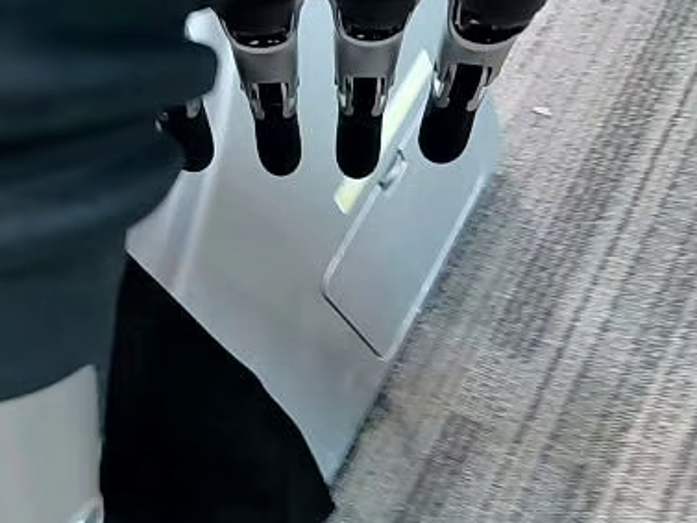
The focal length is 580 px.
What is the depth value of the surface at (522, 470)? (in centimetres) 34.6 cm
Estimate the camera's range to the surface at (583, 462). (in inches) 13.1 in
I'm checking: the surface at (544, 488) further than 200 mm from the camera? yes
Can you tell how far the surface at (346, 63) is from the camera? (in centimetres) 13.2 cm
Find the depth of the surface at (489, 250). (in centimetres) 42.4 cm
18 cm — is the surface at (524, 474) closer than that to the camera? no
